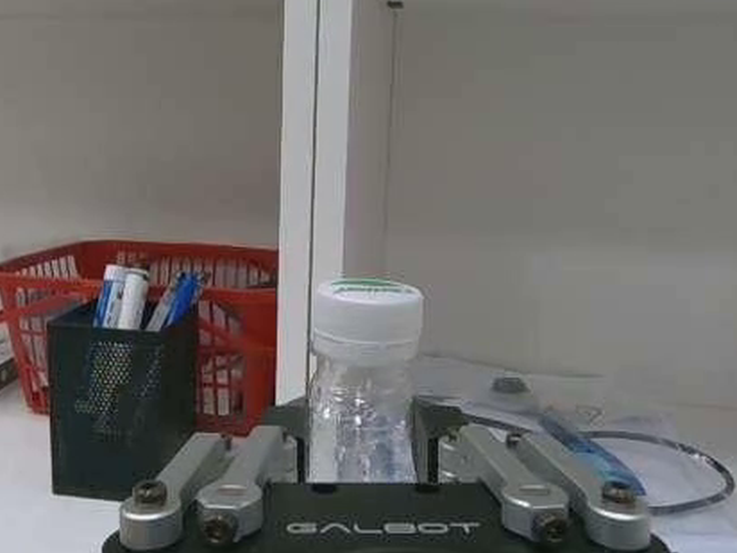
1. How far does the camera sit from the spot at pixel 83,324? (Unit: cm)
It's roughly 40.3 cm from the lens.
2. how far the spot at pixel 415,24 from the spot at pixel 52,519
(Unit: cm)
It's about 46.8 cm.
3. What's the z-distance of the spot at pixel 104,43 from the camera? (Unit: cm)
63.5 cm, roughly.
